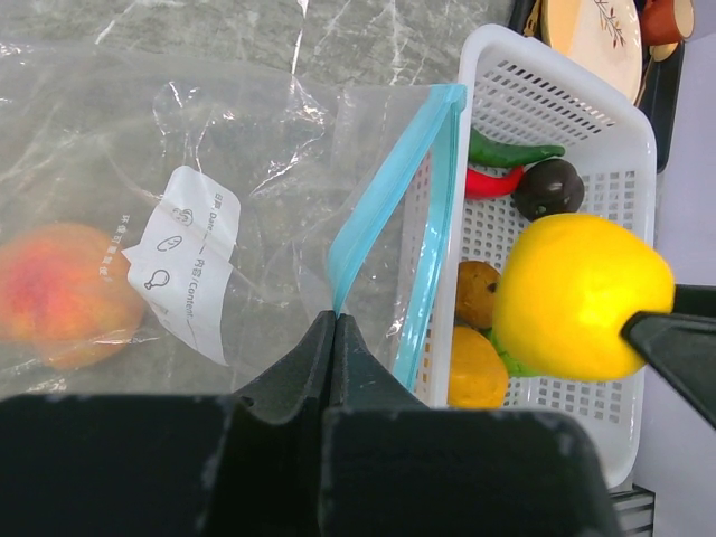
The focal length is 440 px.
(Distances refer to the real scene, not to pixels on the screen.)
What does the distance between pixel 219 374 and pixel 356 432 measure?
0.298 metres

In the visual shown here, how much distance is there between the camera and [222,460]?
0.034 metres

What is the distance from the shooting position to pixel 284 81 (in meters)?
0.332

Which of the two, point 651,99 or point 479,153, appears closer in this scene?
point 479,153

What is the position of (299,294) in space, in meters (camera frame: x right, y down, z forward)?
(-0.044, 0.018, 0.338)

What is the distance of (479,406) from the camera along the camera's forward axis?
0.378 metres

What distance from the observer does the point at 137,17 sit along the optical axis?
27.8cm

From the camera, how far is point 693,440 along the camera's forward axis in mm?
612

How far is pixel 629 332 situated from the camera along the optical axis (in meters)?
0.168

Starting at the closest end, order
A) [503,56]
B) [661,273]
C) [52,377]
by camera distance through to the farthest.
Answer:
[661,273]
[52,377]
[503,56]

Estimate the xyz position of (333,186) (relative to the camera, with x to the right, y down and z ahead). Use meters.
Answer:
(-0.018, -0.069, 0.354)

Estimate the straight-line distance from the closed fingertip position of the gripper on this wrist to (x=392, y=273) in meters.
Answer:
0.240

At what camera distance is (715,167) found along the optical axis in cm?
64.1

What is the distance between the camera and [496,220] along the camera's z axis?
17.64 inches

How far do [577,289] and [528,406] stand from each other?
0.341 meters

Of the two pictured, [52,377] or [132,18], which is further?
[132,18]

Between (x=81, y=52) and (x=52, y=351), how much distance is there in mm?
181

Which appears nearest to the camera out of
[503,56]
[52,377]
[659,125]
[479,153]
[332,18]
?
[52,377]

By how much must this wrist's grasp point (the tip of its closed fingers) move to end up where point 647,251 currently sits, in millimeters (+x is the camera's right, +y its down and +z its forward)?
(126, -26, 30)

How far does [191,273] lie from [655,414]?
704mm

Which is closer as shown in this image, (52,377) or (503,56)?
(52,377)

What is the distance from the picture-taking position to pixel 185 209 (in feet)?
0.966

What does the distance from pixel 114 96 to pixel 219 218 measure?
9.8 cm

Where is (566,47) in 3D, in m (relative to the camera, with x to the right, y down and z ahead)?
(0.245, -0.261, 0.505)

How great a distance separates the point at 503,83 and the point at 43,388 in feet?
1.263

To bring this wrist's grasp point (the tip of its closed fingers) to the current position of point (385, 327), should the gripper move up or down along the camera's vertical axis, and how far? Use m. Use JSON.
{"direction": "down", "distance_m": 0.031}

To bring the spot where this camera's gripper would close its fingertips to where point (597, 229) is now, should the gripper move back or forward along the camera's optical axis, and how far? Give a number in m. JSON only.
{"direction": "forward", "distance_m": 0.037}
